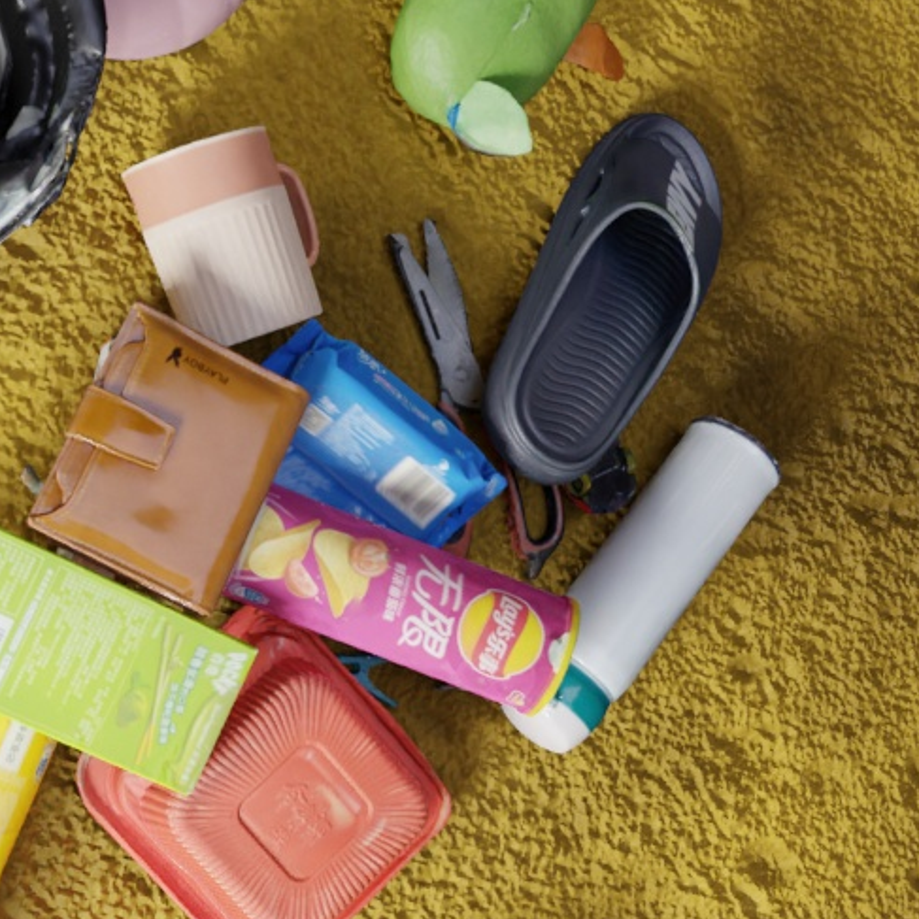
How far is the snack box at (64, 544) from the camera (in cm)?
92.7
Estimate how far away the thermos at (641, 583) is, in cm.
106.3
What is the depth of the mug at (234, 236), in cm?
96.1
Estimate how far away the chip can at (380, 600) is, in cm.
95.4
